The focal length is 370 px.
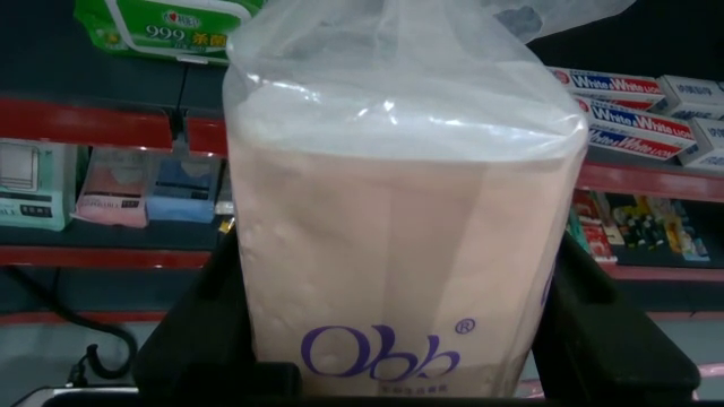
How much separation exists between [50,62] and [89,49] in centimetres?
3.6

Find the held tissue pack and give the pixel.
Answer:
(396, 215)

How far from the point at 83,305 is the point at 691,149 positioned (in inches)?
51.21

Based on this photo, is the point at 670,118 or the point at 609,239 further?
the point at 609,239

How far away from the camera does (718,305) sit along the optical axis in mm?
1349

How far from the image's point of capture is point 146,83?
0.36m

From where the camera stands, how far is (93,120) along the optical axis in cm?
34.5

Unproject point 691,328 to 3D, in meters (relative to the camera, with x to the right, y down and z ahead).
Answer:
(1.337, 0.476, 1.462)

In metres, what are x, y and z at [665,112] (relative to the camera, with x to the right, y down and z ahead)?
(0.423, -0.133, 0.499)

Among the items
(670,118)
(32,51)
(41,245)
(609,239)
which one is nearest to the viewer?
(32,51)

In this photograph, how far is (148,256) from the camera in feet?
2.32

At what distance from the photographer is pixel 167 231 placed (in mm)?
717

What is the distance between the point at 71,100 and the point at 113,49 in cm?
6.5

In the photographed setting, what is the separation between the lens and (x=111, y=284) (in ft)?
3.28

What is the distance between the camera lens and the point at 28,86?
1.082 feet

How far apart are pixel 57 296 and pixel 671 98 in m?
1.35

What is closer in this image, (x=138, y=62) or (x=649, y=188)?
(x=138, y=62)

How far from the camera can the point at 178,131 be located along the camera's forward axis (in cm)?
36.4

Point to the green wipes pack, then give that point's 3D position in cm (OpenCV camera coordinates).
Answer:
(169, 23), at (-16.7, -16.5, 32.5)
